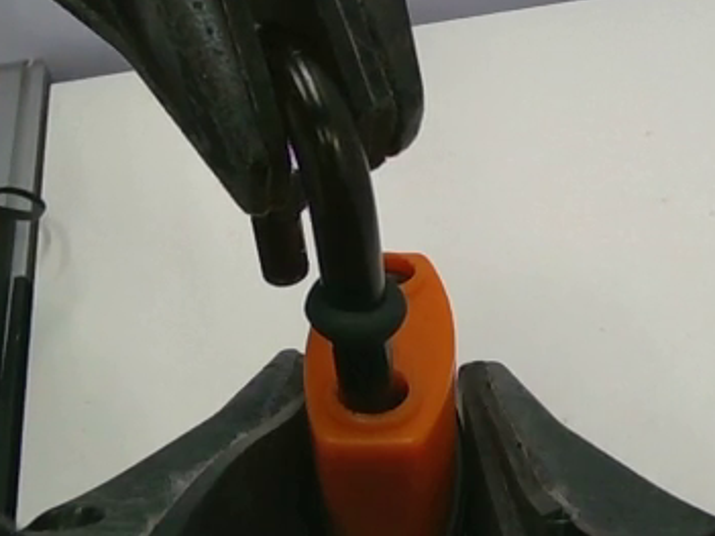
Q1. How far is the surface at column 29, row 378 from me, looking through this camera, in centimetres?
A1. 49 centimetres

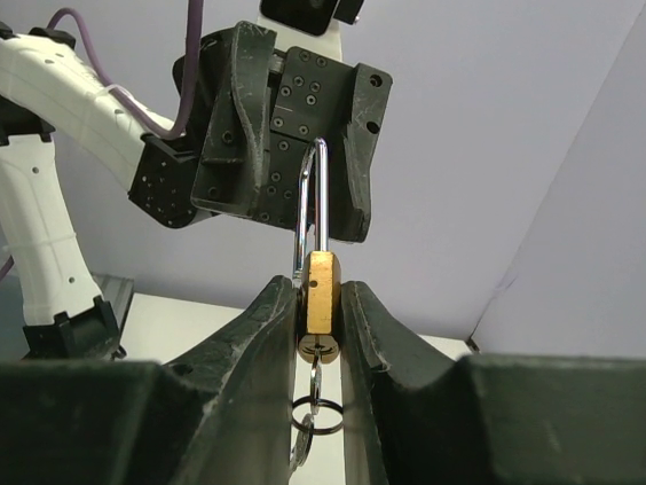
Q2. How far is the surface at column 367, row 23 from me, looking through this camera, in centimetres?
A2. 68 centimetres

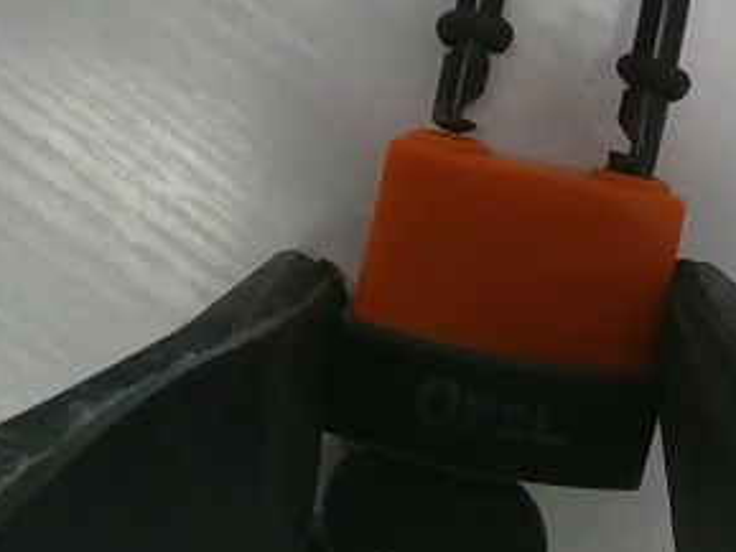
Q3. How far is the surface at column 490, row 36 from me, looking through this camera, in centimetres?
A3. 14 centimetres

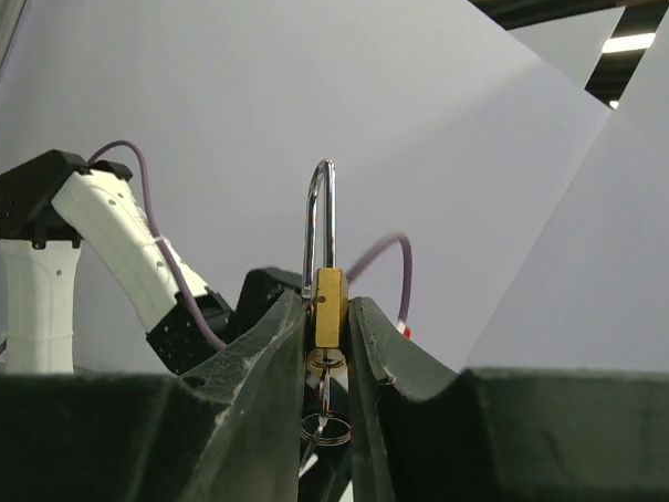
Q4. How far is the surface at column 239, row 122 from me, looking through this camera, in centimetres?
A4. 72 centimetres

